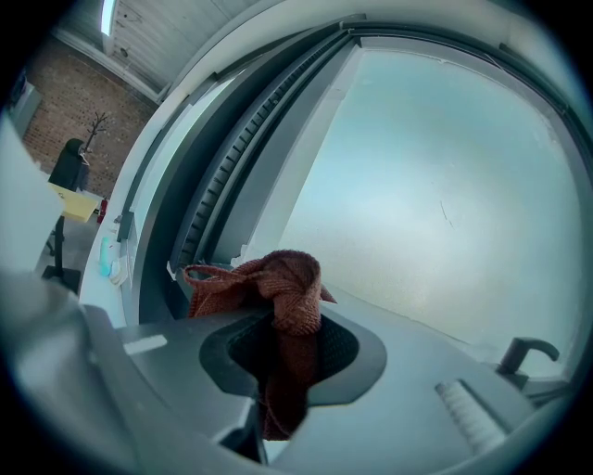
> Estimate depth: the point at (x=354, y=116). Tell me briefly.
It's 0.182 m away.
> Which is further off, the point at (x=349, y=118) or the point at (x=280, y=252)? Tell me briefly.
The point at (x=349, y=118), it's more distant.
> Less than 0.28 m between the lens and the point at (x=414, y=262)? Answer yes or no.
Yes.
